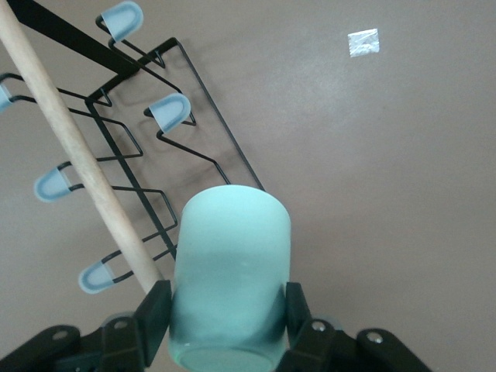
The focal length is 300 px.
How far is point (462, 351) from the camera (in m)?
0.323
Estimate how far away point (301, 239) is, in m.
0.338
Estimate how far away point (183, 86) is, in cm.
34.1
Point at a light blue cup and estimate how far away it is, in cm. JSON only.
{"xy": [231, 274], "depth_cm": 13.5}
